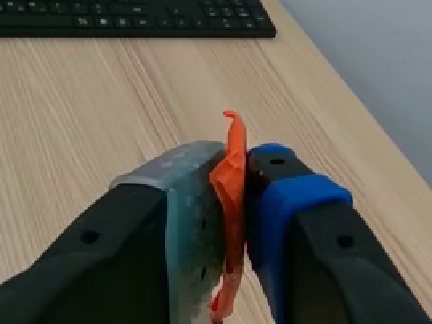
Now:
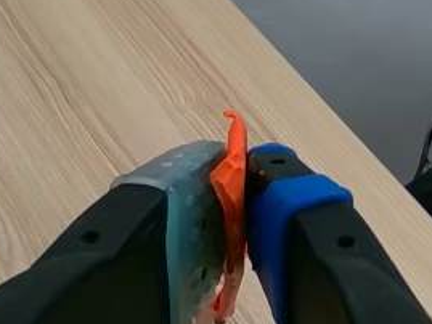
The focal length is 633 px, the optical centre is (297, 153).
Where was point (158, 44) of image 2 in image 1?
hidden
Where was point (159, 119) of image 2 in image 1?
out of view
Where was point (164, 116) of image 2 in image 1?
out of view
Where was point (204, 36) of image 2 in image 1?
[407, 230]
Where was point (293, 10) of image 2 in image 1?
out of view
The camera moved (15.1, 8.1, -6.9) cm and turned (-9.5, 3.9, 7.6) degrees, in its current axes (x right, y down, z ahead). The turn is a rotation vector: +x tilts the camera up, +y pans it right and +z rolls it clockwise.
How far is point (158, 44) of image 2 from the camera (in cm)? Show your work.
Same point in image 1: hidden, so can't triangulate
Depth by eye ≈ 59.8 cm
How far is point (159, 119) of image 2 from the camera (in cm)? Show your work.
Same point in image 1: out of view, so can't triangulate
Depth by eye ≈ 53.9 cm
